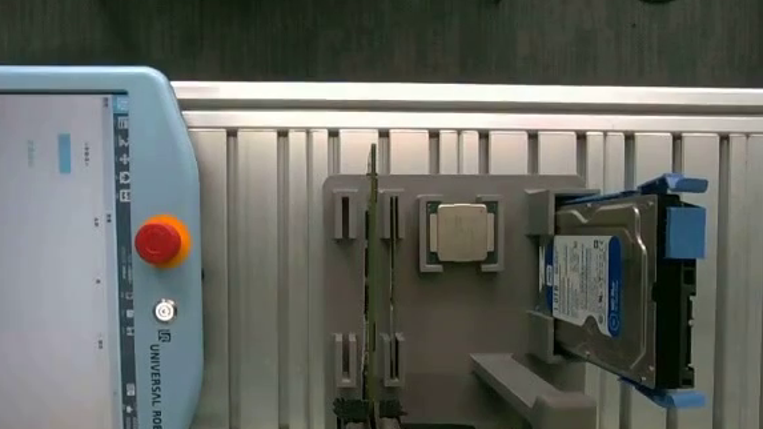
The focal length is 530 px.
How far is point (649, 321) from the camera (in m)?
0.272
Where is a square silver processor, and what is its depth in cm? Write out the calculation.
Pixel: (461, 227)
Edge pixels: (430, 233), (494, 233)
Size in the image = 494 - 430 = 64 px
Actual size ≈ 4.9 cm
Depth = focal length * actual size / size in the image = 530 * 4.9 / 64 = 40.6 cm
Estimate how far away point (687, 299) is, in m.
0.268
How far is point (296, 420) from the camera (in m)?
0.418
